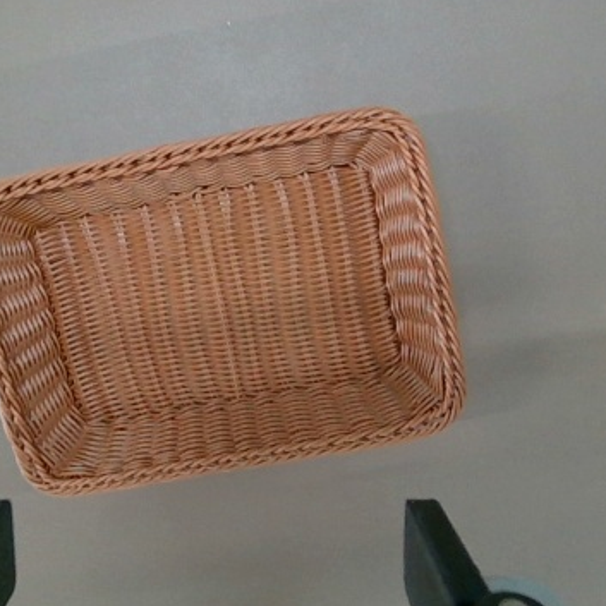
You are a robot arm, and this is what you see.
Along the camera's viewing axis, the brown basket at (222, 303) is 540 millimetres out.
